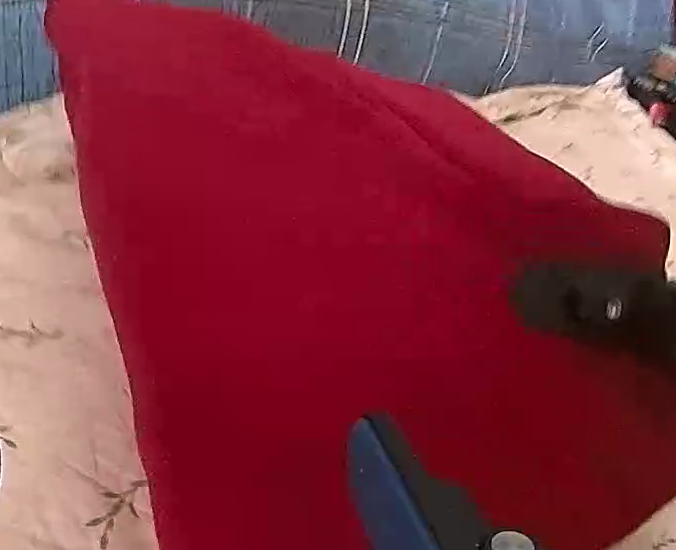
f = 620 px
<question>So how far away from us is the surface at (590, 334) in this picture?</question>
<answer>7.7 inches</answer>
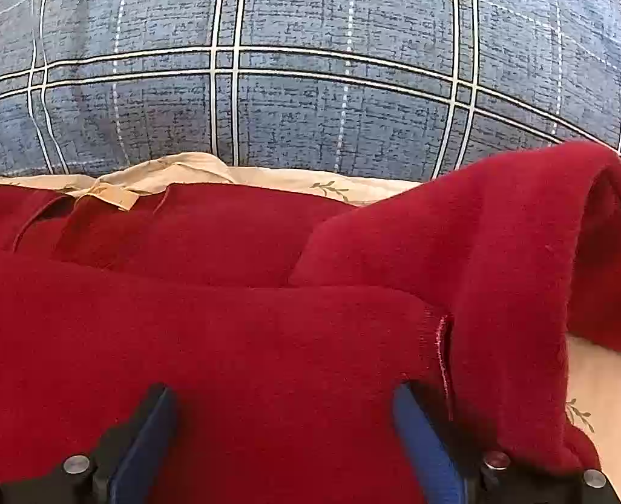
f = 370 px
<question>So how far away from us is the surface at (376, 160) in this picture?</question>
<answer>9.6 inches</answer>
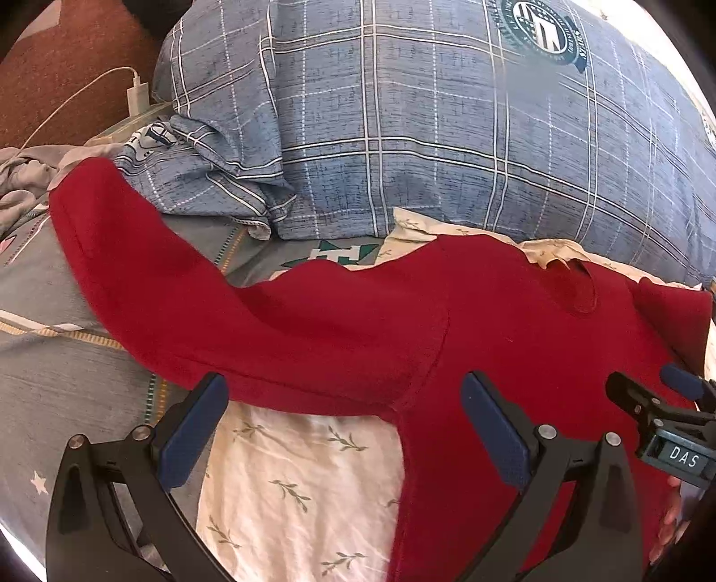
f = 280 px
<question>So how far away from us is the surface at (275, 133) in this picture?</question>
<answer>9.8 inches</answer>
